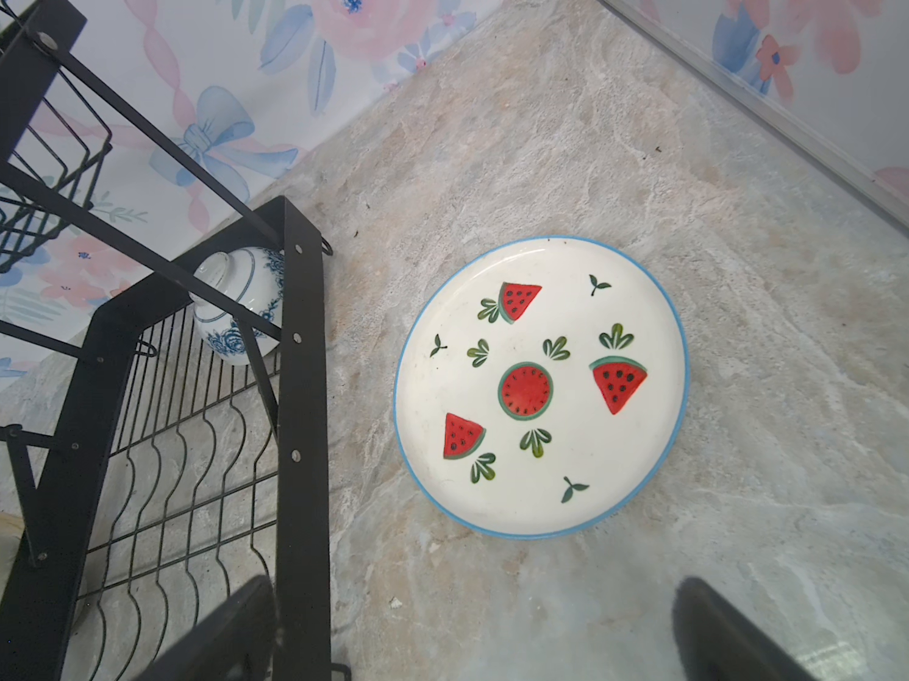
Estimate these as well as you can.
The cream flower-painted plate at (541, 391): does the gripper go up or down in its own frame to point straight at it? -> down
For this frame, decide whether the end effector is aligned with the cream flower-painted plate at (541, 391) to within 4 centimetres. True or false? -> false
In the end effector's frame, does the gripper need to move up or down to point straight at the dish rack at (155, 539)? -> down
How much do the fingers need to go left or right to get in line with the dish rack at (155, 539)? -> 30.2 centimetres left
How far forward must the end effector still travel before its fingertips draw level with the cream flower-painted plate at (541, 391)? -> approx. 18.5 centimetres
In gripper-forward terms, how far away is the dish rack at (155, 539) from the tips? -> approx. 22.3 centimetres
